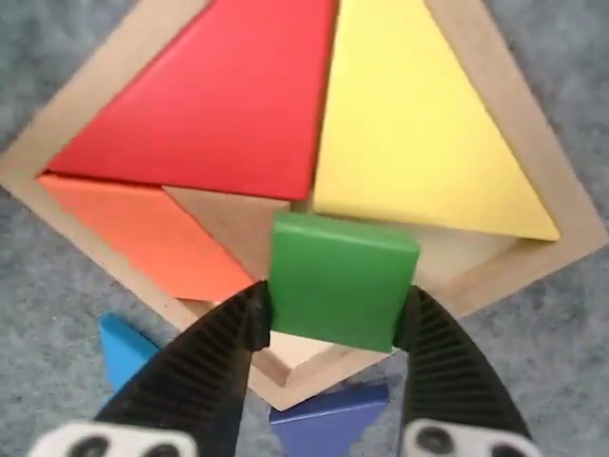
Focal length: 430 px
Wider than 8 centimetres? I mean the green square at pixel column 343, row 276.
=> No
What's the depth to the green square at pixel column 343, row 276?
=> 11.3 centimetres
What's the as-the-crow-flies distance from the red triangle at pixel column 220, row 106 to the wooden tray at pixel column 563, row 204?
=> 9.5 centimetres
